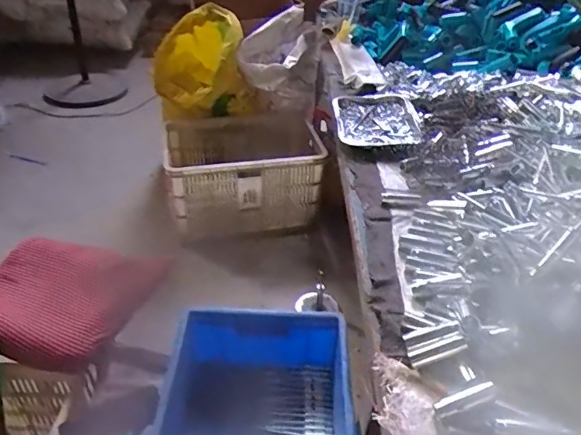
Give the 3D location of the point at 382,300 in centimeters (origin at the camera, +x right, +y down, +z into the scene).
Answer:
(12.8, 11.6, 67.0)

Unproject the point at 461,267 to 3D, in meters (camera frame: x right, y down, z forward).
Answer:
(0.247, 0.072, 0.695)

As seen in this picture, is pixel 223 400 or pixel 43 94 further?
pixel 43 94

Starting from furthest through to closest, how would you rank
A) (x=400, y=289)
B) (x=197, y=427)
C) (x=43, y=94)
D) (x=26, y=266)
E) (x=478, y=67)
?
(x=43, y=94) → (x=478, y=67) → (x=26, y=266) → (x=197, y=427) → (x=400, y=289)

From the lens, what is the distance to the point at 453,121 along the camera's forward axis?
3.384ft

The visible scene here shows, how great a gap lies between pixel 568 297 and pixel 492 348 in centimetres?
10.4

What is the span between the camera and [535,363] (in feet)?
1.761

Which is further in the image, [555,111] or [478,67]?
[478,67]

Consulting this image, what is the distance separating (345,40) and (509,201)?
0.892 metres

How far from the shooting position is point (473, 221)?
771 mm

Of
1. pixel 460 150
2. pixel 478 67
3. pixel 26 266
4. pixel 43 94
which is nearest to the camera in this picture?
pixel 460 150

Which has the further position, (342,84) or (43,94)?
(43,94)

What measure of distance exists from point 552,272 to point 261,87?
4.296 ft

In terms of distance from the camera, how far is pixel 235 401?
2.844 ft

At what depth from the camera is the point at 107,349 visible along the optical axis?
0.925 meters

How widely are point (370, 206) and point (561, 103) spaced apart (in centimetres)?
45.2

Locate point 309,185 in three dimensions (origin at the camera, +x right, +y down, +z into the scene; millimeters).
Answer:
(64, -106, 1609)

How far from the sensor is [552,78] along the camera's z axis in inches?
41.96

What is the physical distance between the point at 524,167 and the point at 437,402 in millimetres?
503

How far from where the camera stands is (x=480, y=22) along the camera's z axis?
1368mm

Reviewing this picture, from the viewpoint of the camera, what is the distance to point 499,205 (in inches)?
31.42

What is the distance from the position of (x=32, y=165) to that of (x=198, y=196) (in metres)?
0.985

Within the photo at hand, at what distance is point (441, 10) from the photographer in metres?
1.443
